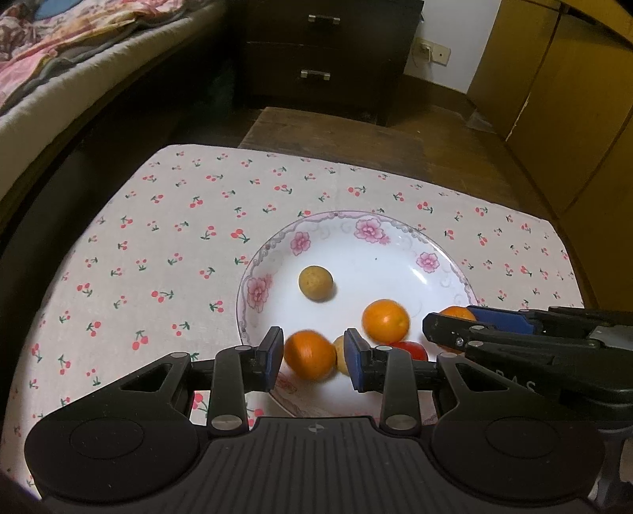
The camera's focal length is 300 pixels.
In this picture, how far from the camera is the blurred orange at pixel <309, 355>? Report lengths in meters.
Looks like 0.168 meters.
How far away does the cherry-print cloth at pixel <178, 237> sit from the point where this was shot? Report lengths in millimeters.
Around 256 millimeters.
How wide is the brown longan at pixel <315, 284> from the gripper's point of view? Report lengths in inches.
Approximately 1.0 inches.
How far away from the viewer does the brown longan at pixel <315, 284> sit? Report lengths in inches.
8.5 inches from the camera.
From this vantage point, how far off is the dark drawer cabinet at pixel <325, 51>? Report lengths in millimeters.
738 millimeters.
